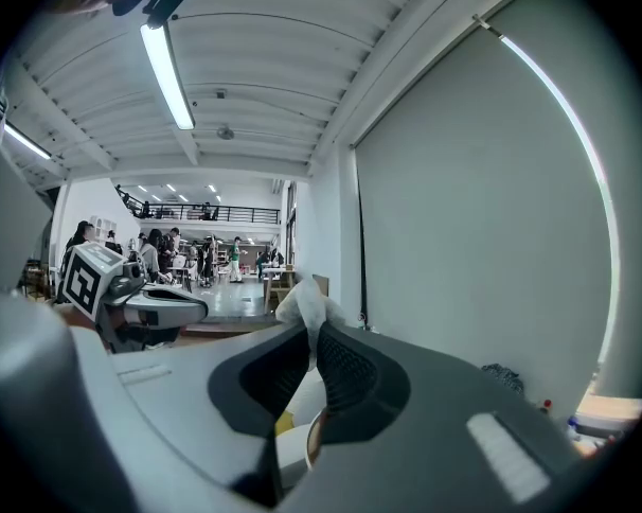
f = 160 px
distance camera to point (444, 220) (metres):
0.82
distance camera to point (227, 146) (metres):
1.91
distance camera to point (272, 212) (metres):
4.33
distance camera to point (388, 315) (metres):
1.30
